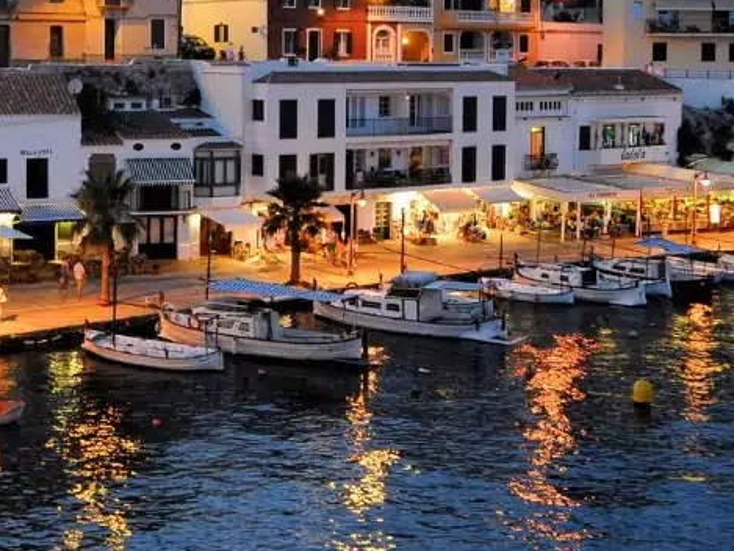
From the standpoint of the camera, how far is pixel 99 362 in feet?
187

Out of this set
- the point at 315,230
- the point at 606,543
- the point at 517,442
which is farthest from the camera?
the point at 315,230

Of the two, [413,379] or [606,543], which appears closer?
[606,543]

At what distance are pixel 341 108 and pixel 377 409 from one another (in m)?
29.1

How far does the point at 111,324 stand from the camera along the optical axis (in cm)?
6010

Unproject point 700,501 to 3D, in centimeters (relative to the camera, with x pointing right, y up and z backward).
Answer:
(789, -536, -4296)

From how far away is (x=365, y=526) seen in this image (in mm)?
40148

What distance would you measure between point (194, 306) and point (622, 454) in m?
20.5

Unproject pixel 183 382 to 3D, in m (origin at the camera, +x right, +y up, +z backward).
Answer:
(-5.63, -3.30, -55.07)

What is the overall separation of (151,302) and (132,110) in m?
17.8

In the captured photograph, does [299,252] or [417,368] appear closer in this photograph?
[417,368]

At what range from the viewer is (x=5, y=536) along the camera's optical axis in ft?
127

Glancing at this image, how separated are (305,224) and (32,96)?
1244 centimetres

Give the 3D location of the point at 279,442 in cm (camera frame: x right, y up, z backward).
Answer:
(-233, -444, -4777)

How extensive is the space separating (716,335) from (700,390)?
1040 centimetres

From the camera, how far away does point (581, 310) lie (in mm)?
70215

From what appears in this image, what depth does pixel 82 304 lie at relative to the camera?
6326 cm

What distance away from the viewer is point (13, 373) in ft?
179

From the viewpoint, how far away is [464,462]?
46026 mm

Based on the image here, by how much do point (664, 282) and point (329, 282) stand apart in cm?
1409

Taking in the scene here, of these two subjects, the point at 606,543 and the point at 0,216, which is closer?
the point at 606,543

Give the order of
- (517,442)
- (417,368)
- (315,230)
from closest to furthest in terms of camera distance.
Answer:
(517,442)
(417,368)
(315,230)

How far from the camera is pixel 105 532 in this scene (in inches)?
1541
